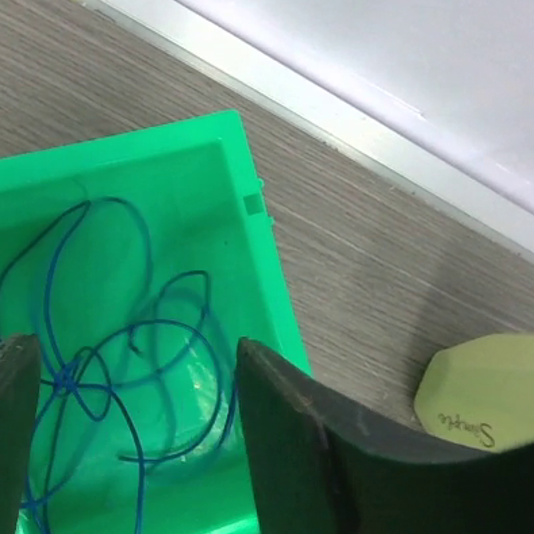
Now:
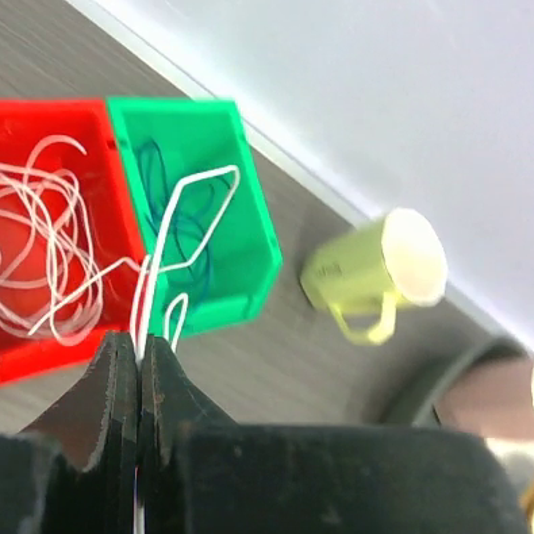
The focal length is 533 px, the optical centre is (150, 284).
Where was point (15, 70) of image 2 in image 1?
out of view
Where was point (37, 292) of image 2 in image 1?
out of view
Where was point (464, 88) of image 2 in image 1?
out of view
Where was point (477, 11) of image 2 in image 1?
out of view
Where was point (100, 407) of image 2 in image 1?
on the gripper
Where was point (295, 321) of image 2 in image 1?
hidden
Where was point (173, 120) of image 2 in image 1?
[91, 180]
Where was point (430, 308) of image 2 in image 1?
out of view
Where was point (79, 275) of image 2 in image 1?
out of view
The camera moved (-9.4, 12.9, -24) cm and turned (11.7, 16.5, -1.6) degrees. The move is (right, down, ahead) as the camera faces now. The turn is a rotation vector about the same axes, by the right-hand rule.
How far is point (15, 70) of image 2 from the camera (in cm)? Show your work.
In image 1: out of view, so can't triangulate
Depth ≈ 43.8 cm
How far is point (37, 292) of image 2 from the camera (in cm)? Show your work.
In image 1: out of view, so can't triangulate
Depth ≈ 40.1 cm
